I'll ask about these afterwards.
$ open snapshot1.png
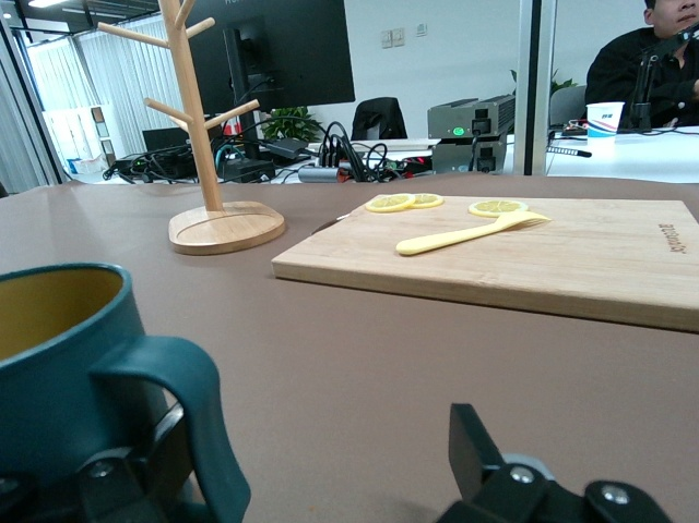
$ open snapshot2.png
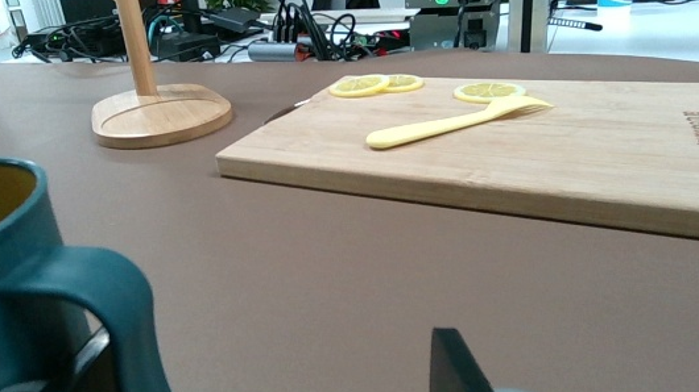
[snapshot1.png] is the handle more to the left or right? Left
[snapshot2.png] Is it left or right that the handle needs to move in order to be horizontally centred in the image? Right
